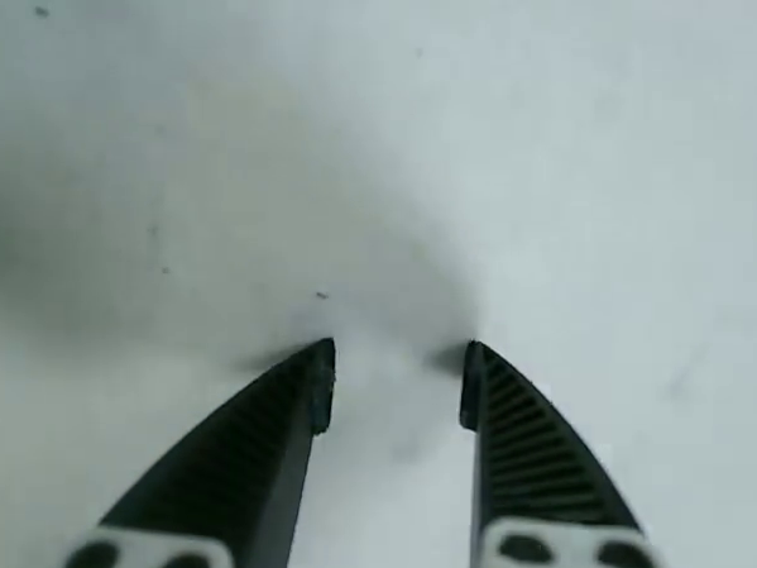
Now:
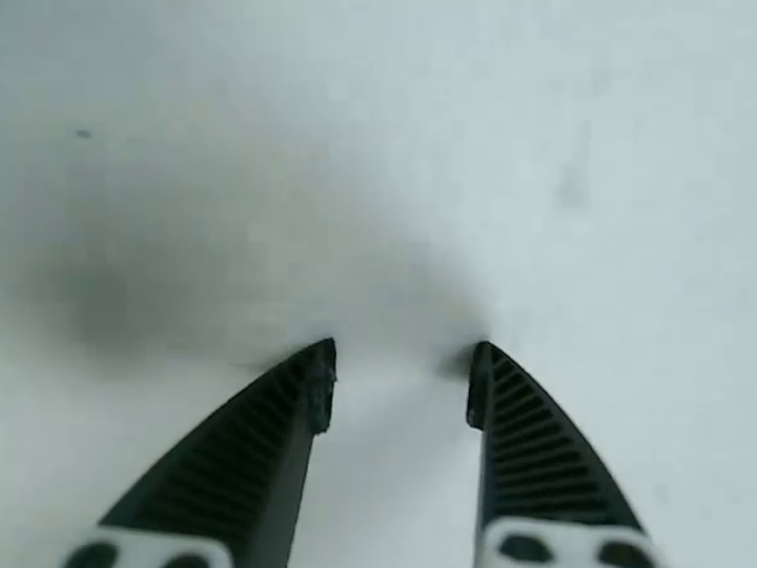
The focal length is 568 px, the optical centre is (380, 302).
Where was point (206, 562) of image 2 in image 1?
on the gripper
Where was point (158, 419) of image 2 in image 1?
hidden
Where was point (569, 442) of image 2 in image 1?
on the gripper
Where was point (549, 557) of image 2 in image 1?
on the gripper
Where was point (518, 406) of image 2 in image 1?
on the gripper
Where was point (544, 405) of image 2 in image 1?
on the gripper
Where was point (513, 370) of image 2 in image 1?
on the gripper
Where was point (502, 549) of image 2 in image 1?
on the gripper
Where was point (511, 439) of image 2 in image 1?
on the gripper
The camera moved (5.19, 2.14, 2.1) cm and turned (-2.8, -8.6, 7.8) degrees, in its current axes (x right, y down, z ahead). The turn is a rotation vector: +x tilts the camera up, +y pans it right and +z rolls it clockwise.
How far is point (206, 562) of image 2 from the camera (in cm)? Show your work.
In image 1: it moves with the camera, so can't triangulate
Depth ≈ 7.5 cm
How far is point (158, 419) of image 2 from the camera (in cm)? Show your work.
In image 1: hidden, so can't triangulate
Depth ≈ 15.1 cm
